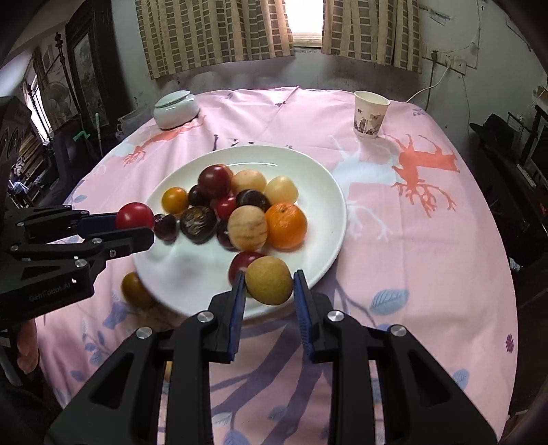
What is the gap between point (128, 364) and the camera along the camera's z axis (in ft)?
0.150

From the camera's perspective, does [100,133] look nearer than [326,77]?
No

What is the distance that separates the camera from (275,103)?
496 millimetres

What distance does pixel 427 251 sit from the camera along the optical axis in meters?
0.194

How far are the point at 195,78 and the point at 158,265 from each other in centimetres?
129.7

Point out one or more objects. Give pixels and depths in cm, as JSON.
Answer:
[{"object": "tan round fruit", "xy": [269, 280], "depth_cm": 11.1}]

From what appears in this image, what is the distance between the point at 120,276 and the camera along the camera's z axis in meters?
0.221

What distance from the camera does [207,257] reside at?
0.738ft

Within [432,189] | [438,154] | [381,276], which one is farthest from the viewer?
[438,154]

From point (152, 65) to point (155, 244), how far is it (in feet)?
4.519

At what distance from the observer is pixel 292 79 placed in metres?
0.930

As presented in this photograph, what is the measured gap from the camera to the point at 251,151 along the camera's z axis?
30.9 cm

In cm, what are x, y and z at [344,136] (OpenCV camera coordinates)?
(14.4, -17.0, 37.0)

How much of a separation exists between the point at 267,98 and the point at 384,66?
0.728 metres

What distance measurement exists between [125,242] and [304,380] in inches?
6.91

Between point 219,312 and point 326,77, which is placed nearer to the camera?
point 219,312

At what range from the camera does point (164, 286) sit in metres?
0.192

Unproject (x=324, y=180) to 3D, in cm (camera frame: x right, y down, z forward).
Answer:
(6.6, -5.4, 25.2)
